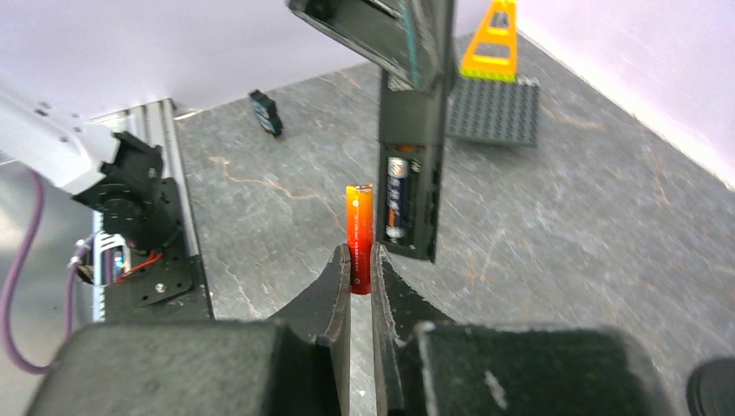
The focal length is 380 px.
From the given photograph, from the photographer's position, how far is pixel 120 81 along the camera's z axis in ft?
2.075

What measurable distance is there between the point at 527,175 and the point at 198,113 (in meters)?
0.559

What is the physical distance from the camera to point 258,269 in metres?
0.470

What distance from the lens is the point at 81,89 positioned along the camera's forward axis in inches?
24.15

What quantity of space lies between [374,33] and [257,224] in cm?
37.7

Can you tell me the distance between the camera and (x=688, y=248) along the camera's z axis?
18.38 inches

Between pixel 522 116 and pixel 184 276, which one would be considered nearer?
pixel 184 276

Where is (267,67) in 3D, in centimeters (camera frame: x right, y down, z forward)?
(-18.6, -26.8, 70.8)

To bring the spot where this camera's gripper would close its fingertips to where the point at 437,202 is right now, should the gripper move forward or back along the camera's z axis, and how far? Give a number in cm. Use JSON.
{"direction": "forward", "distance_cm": 3.9}

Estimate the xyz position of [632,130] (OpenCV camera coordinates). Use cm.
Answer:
(42.9, -12.6, 59.7)

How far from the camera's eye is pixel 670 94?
0.581 meters

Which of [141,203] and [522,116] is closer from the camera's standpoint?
[141,203]

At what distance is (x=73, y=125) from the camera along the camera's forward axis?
349 millimetres

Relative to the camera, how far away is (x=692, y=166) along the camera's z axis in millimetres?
547

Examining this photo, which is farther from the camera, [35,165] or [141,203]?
[141,203]

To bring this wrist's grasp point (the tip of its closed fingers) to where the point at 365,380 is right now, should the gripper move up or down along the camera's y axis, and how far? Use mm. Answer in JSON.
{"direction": "down", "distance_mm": 162}

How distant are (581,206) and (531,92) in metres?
0.191

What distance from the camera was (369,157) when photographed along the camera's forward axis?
58.0cm

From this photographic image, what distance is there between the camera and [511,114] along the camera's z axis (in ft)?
1.794

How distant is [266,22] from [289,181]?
30.4cm

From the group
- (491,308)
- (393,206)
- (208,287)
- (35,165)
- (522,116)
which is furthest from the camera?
(522,116)

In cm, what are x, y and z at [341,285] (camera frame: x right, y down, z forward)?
(-0.6, 2.1, 10.1)

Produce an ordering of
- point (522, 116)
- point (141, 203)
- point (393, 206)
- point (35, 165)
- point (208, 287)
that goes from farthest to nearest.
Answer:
1. point (522, 116)
2. point (208, 287)
3. point (141, 203)
4. point (35, 165)
5. point (393, 206)

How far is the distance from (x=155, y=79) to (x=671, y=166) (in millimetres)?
844

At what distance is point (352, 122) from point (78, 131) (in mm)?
380

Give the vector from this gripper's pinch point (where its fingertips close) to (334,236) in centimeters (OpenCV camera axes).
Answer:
(-4.0, 1.9, 34.7)

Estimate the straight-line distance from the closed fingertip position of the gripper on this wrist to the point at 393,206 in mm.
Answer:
56
